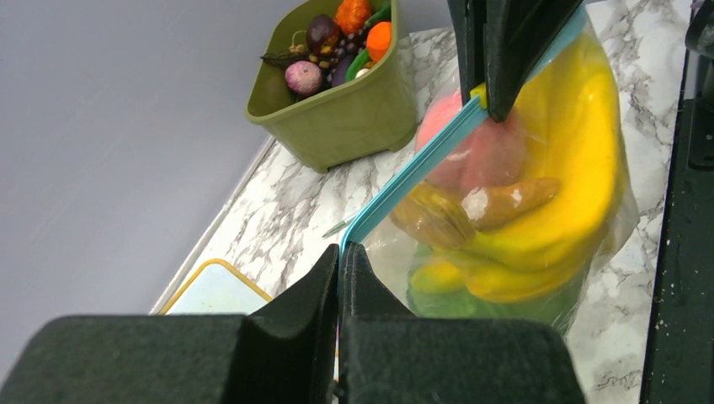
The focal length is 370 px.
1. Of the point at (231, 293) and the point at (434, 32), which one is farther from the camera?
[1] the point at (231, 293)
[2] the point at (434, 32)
2
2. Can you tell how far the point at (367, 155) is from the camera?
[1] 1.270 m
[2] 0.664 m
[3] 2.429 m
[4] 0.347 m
2
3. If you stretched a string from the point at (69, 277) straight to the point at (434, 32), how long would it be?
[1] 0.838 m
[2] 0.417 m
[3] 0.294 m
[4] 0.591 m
1
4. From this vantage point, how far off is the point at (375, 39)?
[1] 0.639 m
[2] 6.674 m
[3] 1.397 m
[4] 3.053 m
1
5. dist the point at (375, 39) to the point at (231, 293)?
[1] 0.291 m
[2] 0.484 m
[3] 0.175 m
2
